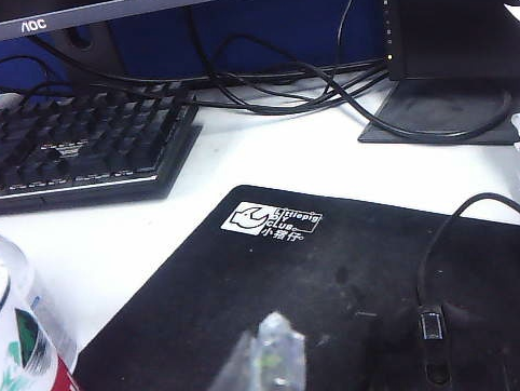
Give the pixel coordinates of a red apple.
I don't see the red apple anywhere in the frame.

